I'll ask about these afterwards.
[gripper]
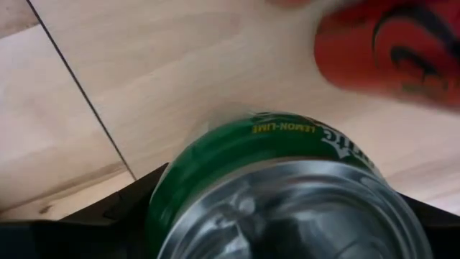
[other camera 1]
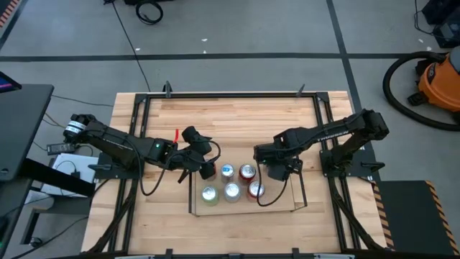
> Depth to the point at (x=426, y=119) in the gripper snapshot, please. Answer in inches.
9.7 inches.
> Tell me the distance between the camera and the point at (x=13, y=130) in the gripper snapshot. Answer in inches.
8.1 inches.
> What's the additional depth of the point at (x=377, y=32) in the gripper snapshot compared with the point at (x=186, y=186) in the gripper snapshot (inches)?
2.0 inches.
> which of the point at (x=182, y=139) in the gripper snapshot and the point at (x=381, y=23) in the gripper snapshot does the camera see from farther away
The point at (x=182, y=139) in the gripper snapshot.
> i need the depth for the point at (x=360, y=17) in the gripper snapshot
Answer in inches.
4.9 inches.
